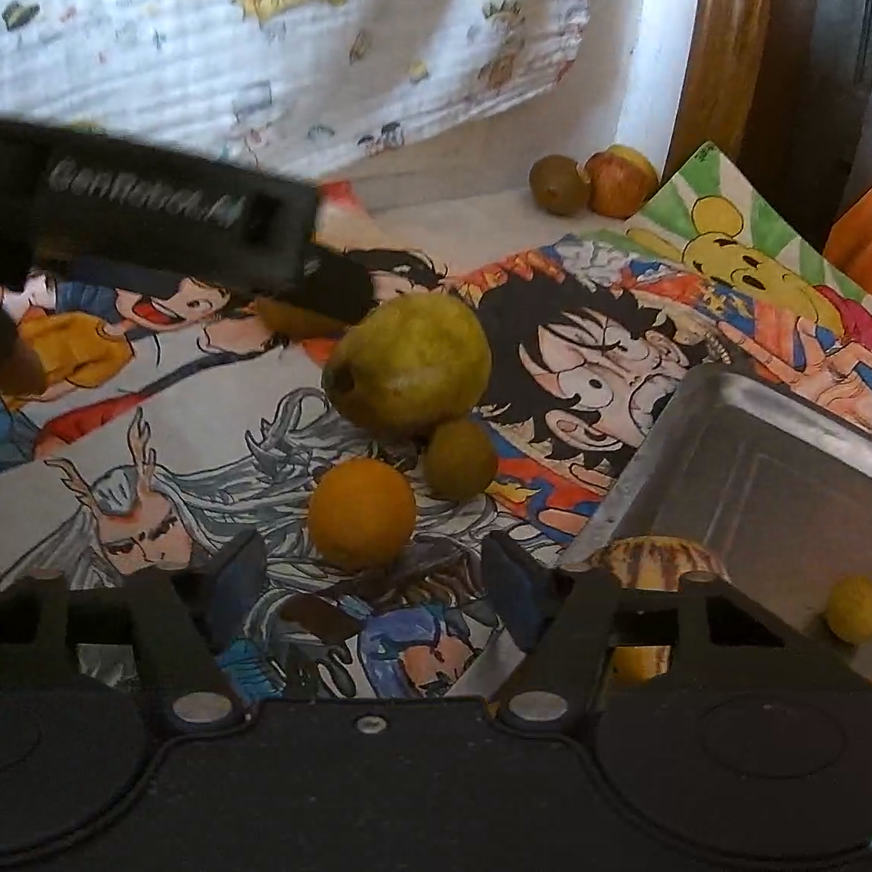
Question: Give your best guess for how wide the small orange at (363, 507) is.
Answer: 32 mm

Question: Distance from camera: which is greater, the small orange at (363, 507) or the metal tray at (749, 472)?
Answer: the metal tray

